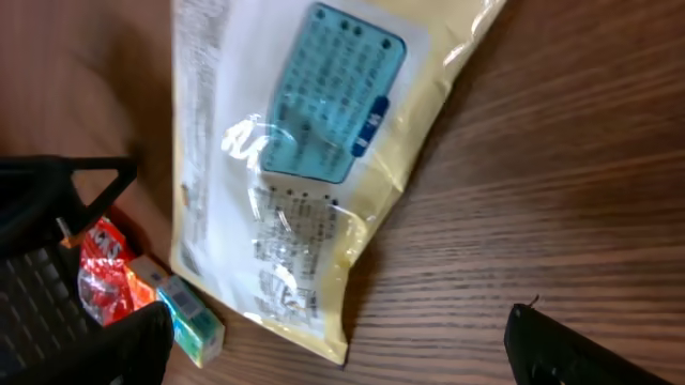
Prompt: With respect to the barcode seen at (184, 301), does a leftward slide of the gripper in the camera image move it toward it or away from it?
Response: Toward it.

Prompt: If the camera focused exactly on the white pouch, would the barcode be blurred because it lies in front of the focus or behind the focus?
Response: Behind the focus.

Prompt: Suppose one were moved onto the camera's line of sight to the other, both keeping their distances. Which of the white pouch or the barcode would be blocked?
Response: The barcode.

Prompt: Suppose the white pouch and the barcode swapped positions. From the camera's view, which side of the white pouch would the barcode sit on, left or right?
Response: Right.

